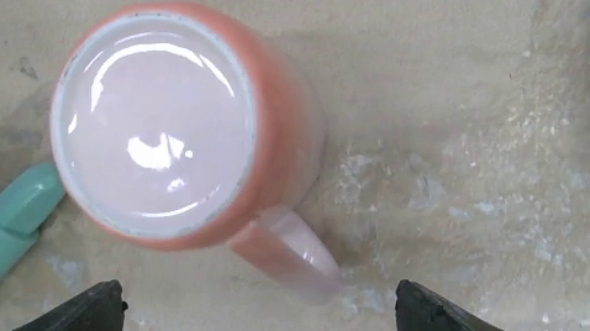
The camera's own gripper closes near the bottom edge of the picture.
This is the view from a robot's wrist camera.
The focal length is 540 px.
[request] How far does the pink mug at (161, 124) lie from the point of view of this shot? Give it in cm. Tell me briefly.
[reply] About 16.7 cm.
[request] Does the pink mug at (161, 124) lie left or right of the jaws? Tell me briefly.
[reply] Left, as far as I can tell.
